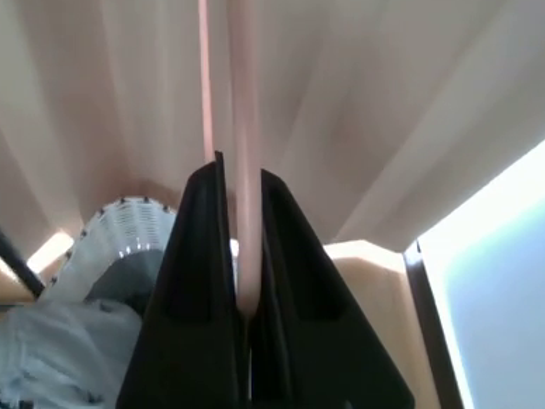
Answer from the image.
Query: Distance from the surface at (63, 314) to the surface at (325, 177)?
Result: 52.5cm.
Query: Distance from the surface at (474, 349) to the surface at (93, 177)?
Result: 85.1cm.
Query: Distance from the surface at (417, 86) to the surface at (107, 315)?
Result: 56.1cm.
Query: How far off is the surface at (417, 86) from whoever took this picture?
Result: 67.0cm.
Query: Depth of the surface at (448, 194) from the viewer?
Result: 99.5cm.
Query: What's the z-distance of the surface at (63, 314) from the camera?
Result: 57.7cm.
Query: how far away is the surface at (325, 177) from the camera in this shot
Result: 89.5cm.
